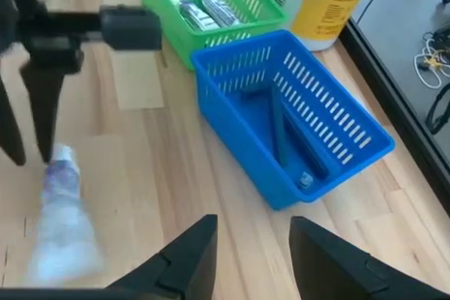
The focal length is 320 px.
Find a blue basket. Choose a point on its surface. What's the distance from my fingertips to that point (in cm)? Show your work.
Where the fingertips would meet: pixel (261, 226), depth ≈ 10.9 cm
Blue basket: pixel (264, 61), depth ≈ 31.1 cm
Forward = object depth − fingertip depth = 31.1 − 10.9 = 20.2 cm
Right of the fingertips ≈ 2.3 cm
Down from the fingertips ≈ -12.9 cm
Distance = √(forward² + right² + down²) = √(20.2² + 2.3² + (-12.9)²) = 24.1 cm
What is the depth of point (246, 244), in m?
0.244
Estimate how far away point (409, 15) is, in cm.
228.4
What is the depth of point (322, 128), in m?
0.304
